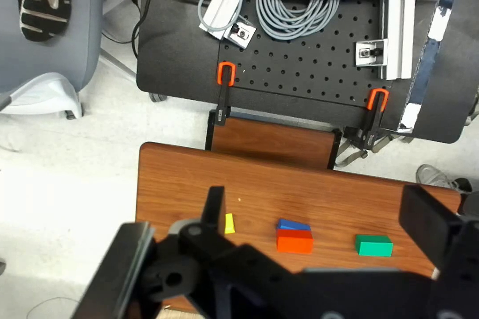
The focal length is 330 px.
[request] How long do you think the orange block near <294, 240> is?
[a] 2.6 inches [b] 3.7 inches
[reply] a
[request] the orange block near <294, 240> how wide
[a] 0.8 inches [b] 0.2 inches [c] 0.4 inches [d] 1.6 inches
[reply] d
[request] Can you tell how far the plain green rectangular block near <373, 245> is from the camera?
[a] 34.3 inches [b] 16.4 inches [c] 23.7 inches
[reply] c
